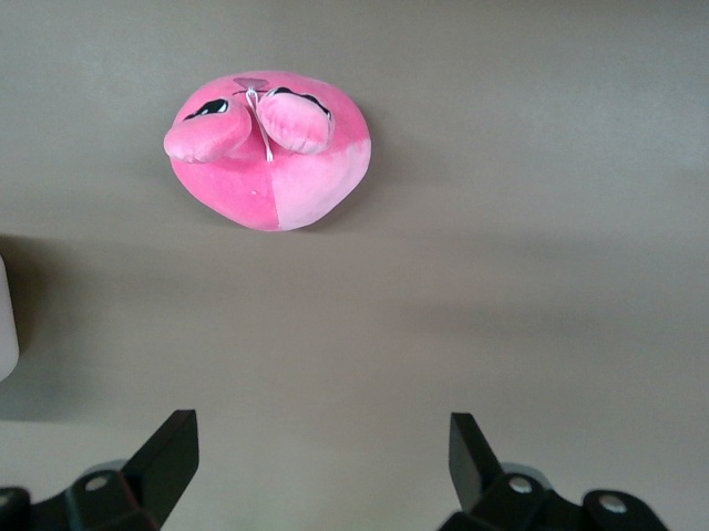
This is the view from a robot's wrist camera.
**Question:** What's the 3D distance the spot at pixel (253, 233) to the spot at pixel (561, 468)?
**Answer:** about 52.3 cm

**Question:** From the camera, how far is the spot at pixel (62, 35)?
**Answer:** about 44.5 cm

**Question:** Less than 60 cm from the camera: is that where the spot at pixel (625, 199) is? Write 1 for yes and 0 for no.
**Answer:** 1

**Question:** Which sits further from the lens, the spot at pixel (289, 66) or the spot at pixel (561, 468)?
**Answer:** the spot at pixel (561, 468)

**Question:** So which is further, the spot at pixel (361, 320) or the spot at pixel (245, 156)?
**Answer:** the spot at pixel (361, 320)

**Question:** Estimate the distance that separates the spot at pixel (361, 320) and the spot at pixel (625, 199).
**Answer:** about 33.8 cm

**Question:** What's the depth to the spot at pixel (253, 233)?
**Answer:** about 50.2 cm

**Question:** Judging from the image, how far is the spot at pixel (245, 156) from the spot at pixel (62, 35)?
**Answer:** about 29.9 cm

